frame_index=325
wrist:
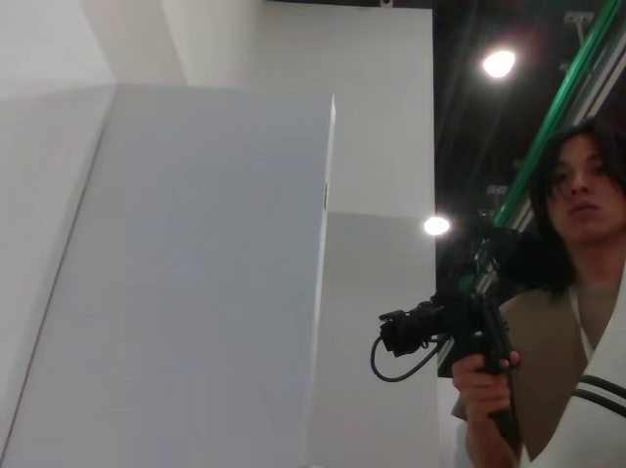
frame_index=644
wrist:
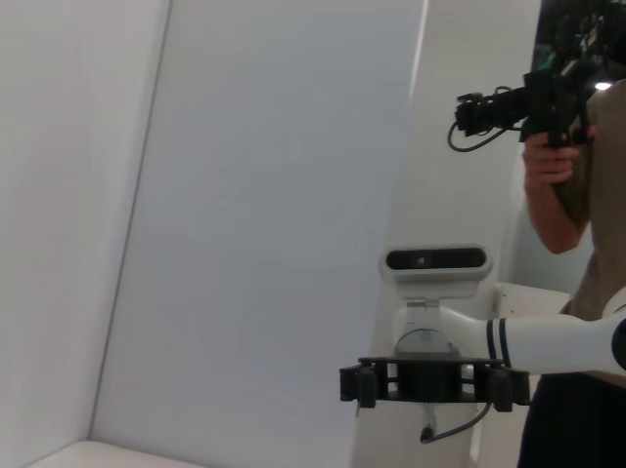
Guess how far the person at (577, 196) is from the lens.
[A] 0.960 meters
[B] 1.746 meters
[A] 0.960 meters

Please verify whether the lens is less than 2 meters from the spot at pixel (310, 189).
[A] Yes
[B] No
[A] Yes

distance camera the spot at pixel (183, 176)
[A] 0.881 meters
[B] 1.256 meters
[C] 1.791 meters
[A] 0.881 meters

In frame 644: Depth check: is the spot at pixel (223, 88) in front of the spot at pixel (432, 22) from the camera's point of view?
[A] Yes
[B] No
[A] Yes

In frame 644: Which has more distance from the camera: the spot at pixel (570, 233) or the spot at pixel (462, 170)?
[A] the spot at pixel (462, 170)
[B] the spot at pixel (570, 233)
[A] the spot at pixel (462, 170)

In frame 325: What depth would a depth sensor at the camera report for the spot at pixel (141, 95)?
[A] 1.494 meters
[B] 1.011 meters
[B] 1.011 meters

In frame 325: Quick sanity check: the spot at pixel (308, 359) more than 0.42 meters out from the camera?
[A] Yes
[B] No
[A] Yes

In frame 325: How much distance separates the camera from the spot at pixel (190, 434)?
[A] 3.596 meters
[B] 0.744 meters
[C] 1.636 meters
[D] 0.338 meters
[B] 0.744 meters

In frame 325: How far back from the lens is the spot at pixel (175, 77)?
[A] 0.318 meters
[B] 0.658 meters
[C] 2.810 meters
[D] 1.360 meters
[D] 1.360 meters

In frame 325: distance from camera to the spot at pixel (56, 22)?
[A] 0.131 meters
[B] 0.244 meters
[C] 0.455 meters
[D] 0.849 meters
[D] 0.849 meters

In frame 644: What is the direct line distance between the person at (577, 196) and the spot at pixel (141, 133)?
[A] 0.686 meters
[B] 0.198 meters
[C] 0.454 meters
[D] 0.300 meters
[A] 0.686 meters

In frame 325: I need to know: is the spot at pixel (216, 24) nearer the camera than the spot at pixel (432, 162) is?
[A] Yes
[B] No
[A] Yes

